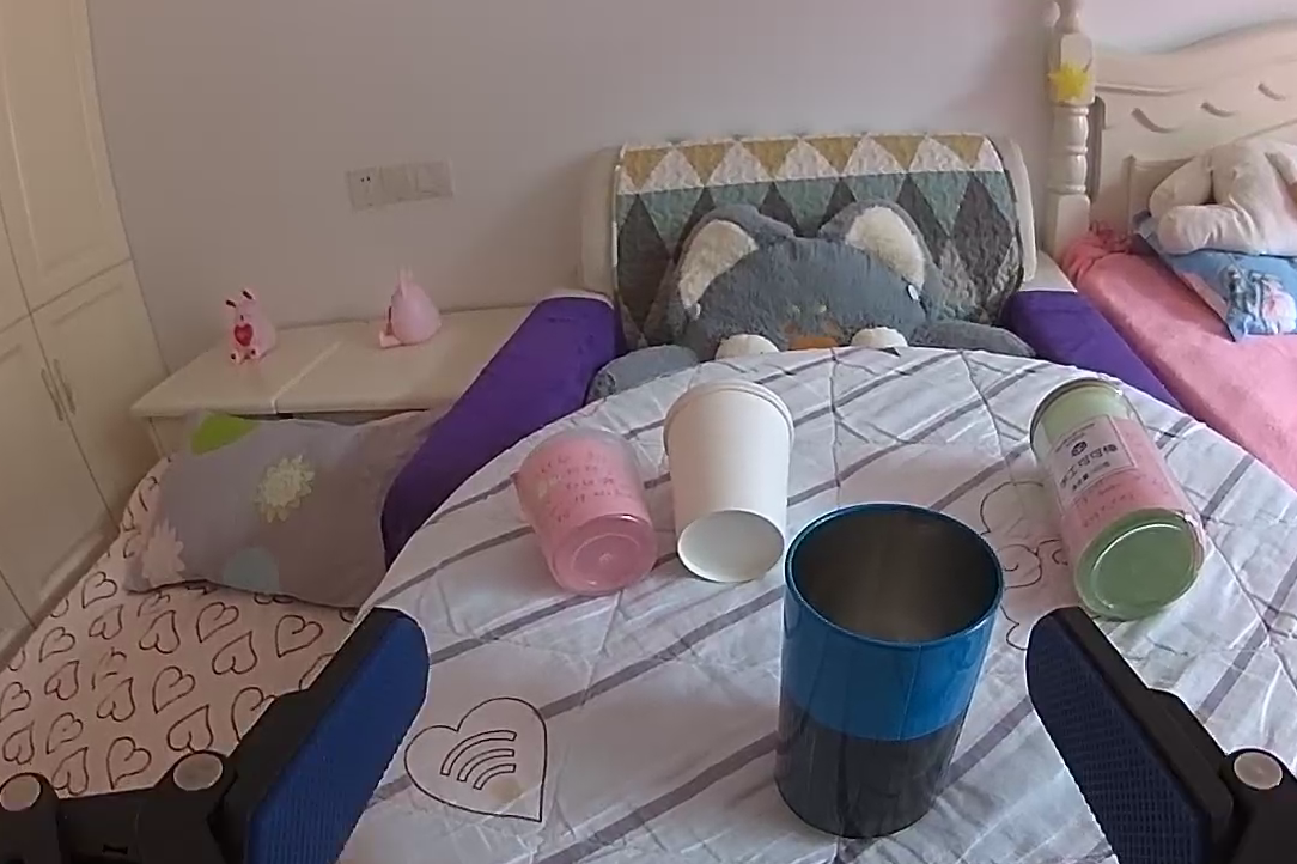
- If the image were wrongly displayed as its mirror image, which way would one look from the plush cat to find the pink cup at (586, 513), right or left?
- Right
- Sweeping the plush cat farther from the pink cup at (586, 513): fingers go on which side of the plush cat, left or right, in the camera view?
- Left
- For a loop over y counting down from height-1 in top-left-origin pixel coordinates, which is reached first, the plush cat or the pink cup at (586, 513)?
- The pink cup
- Nudging the bedside cabinet at (321, 364) so it sits further from the image's vertical centre line means moving it which way, right or left?
- Left
